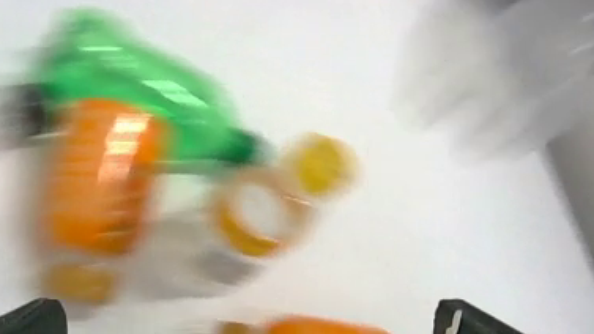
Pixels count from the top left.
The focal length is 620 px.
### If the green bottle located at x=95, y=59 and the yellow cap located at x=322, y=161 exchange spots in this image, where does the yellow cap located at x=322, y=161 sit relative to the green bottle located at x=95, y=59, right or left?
left

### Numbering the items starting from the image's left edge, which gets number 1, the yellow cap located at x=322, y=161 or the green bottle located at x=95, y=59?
the green bottle

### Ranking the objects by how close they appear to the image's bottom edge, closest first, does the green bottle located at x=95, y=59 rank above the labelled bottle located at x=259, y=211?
no

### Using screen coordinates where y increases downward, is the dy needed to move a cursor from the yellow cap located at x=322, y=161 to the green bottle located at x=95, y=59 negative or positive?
negative

